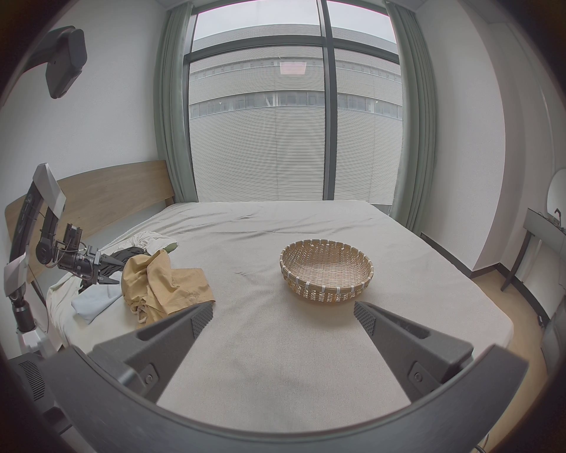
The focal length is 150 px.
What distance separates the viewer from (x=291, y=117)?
1.238 metres

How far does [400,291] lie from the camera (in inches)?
14.44

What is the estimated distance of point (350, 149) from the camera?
1237mm

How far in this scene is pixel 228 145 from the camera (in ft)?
4.403

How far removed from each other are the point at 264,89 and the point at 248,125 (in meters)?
0.391

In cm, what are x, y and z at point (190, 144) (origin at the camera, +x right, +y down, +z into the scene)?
(-96.1, -86.1, 132.3)

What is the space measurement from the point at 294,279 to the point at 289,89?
1.606 metres

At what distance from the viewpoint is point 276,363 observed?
0.781ft

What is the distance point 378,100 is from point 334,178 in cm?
90.7

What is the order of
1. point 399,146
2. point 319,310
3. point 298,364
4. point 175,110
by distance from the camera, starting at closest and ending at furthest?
point 298,364, point 319,310, point 175,110, point 399,146

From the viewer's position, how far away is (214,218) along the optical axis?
996mm

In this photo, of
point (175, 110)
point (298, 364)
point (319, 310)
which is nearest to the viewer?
point (298, 364)

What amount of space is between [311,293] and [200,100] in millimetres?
1892

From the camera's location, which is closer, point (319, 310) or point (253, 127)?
point (319, 310)

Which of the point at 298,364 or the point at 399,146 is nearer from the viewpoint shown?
the point at 298,364

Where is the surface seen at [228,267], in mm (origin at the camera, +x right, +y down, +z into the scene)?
(-196, 147, 526)

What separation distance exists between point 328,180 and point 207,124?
1313 millimetres

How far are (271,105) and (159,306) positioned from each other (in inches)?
63.66

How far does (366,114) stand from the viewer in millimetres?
1099

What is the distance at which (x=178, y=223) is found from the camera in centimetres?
91.0

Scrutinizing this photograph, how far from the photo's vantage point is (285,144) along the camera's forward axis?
1.339 metres

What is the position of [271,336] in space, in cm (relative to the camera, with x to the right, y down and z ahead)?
(-2.5, 24.2, 29.5)

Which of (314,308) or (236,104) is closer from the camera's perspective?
(314,308)
